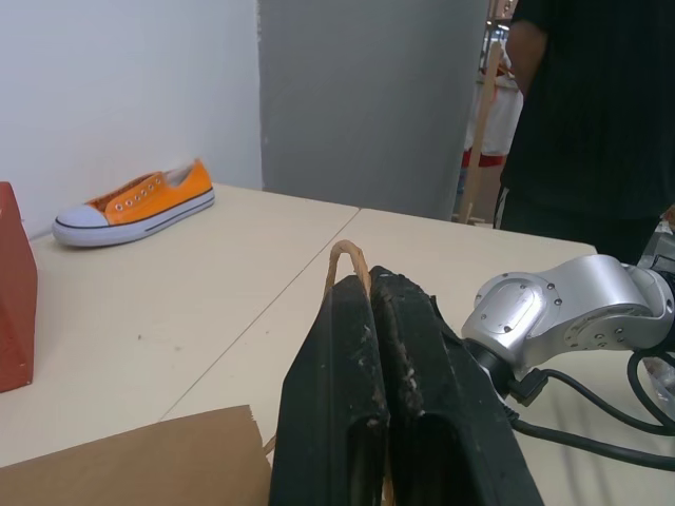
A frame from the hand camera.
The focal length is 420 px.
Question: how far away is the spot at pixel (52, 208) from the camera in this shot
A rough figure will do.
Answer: 583 millimetres

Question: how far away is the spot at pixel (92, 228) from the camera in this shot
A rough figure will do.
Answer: 536 millimetres

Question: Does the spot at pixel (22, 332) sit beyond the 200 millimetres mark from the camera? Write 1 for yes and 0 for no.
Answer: 1

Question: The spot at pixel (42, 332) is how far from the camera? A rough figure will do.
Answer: 399 millimetres

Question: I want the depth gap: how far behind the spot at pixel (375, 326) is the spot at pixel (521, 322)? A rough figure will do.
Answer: 189 millimetres

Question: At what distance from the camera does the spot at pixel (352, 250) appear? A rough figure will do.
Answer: 106 millimetres

